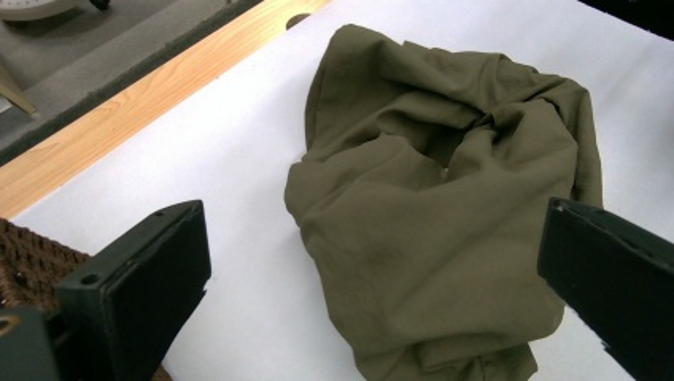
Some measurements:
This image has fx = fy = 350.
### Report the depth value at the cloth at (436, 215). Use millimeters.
174 mm

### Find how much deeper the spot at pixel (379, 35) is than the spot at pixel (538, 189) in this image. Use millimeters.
88 mm

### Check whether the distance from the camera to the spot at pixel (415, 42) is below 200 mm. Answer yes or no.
no

